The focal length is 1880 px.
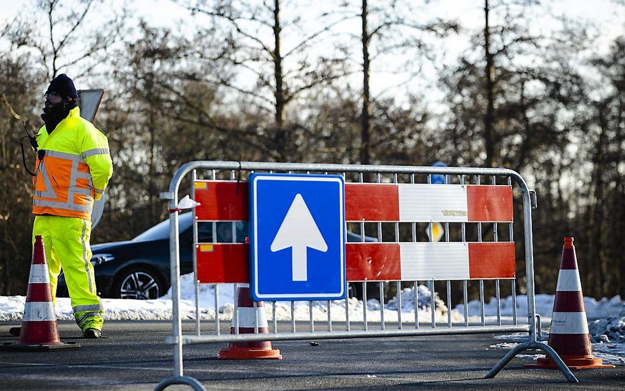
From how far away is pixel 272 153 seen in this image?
5351 centimetres

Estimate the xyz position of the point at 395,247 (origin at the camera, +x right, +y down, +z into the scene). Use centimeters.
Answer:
(55, 34, 1249)

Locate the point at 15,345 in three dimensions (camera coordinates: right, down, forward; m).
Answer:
(-2.46, 1.25, 15.63)

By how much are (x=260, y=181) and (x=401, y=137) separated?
44385 millimetres

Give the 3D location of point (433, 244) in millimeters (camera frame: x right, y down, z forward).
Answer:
(823, 336, 12820)

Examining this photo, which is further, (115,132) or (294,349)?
(115,132)

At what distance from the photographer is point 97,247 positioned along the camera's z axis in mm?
29248

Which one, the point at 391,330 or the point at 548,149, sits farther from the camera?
the point at 548,149

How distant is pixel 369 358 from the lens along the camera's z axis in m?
15.7

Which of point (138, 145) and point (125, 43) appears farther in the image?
point (138, 145)

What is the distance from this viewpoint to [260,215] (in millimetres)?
11360

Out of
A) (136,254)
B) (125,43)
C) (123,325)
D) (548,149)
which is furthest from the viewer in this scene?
(548,149)

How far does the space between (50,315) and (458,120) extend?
43.3m

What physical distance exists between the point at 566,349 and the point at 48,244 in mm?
4900

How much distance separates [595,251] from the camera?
2949 inches

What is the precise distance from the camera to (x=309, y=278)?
38.2 feet

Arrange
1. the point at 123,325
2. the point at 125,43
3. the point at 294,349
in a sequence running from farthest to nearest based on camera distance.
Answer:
the point at 125,43
the point at 123,325
the point at 294,349

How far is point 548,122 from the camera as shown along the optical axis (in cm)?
5927

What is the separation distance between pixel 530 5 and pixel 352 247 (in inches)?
1729

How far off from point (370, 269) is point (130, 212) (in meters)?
51.3

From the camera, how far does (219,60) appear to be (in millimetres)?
51309

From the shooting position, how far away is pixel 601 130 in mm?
64021

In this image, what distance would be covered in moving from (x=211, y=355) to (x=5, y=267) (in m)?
40.8
